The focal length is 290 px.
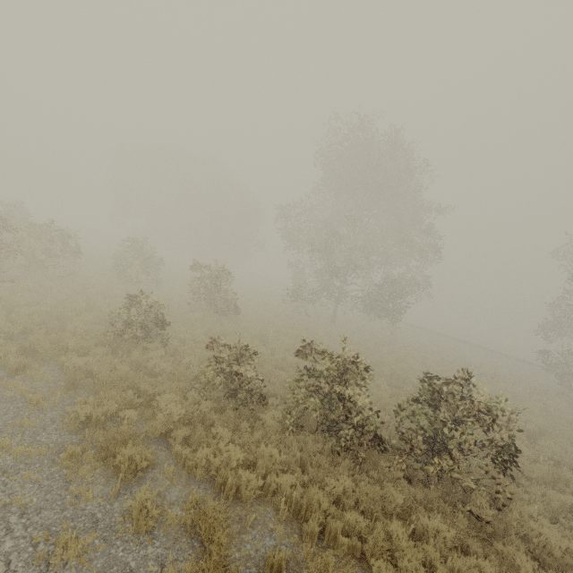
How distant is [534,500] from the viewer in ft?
26.1

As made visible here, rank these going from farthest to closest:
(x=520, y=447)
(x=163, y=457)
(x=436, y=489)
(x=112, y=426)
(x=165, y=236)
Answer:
(x=165, y=236), (x=520, y=447), (x=436, y=489), (x=112, y=426), (x=163, y=457)

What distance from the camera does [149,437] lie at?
21.2 ft

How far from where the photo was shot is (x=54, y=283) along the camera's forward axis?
52.9 ft

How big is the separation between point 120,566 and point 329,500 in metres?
3.92

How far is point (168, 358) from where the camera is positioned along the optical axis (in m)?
10.7

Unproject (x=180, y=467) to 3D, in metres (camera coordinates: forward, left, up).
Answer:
(5.89, 2.18, -3.73)

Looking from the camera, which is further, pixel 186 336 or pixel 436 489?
pixel 186 336

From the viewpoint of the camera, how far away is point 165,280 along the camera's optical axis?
2473 centimetres

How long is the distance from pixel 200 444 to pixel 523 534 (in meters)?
7.71

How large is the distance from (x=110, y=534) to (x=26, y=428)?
3150 millimetres

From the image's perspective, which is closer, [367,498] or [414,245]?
[367,498]

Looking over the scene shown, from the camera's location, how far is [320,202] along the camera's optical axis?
30.4m

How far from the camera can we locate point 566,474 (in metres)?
9.36

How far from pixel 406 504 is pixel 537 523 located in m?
3.16

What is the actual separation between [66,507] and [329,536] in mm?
4428

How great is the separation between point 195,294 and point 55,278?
7.73m

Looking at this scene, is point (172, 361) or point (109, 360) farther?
point (172, 361)

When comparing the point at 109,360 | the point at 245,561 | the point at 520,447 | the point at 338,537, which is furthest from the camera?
the point at 520,447

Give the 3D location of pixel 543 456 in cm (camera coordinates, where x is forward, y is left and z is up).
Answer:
(1080, -967, -640)

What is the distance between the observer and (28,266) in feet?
50.8

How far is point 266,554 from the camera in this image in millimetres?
4625
